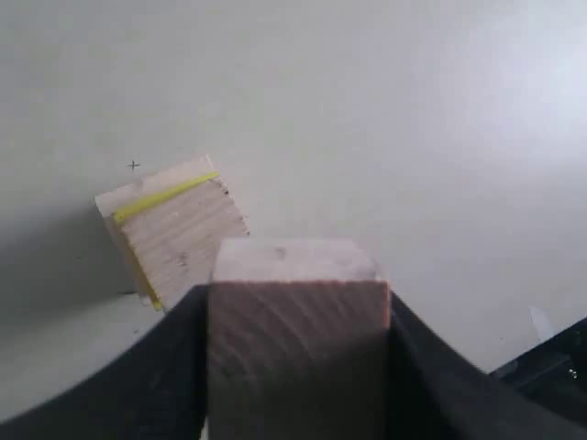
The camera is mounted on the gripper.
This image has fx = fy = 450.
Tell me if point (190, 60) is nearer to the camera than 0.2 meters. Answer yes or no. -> No
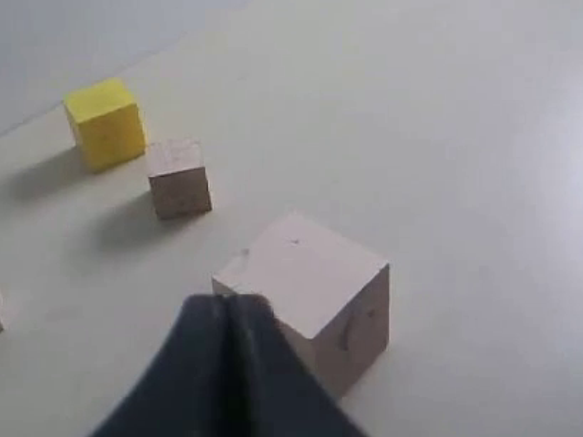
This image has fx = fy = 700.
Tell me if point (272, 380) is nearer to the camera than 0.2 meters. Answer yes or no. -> Yes
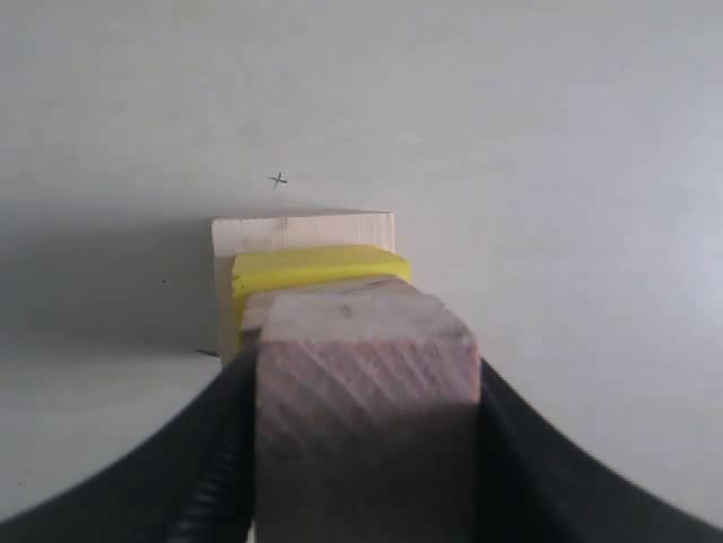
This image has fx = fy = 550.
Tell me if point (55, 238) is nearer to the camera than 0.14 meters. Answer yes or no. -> No
